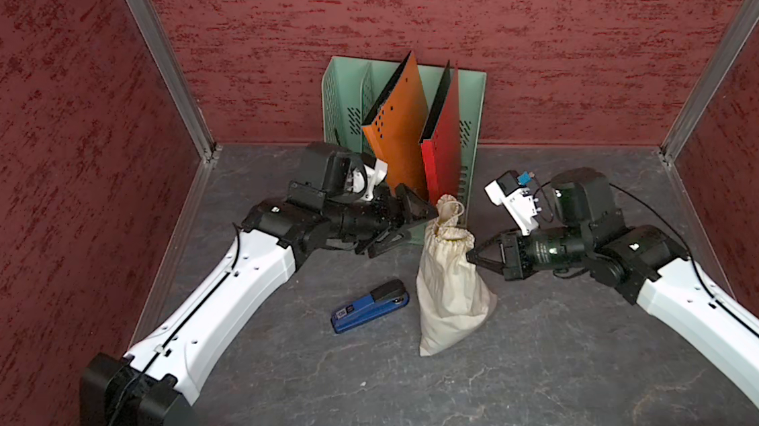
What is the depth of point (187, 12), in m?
0.99
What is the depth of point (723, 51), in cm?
102.7
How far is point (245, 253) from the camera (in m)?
0.52
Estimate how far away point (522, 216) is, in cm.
67.4
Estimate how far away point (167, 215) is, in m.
1.09
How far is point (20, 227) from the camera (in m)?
0.69
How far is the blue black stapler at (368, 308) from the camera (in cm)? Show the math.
Edge pixels: (331, 326), (404, 289)
Actual size ≈ 15.4 cm
Size in the image = √((404 − 331)² + (326 − 289)²) = 82 px
Focal length ≈ 490 px
Distance from the camera = focal length × actual size ÷ size in the image = 490 × 15.4 ÷ 82 = 92.0 cm
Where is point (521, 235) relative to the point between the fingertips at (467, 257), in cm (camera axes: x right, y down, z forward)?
6.5, -4.0, -7.3
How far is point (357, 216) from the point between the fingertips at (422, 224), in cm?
13.5
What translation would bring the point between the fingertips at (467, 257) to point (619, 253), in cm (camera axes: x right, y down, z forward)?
14.9, -2.9, -18.9
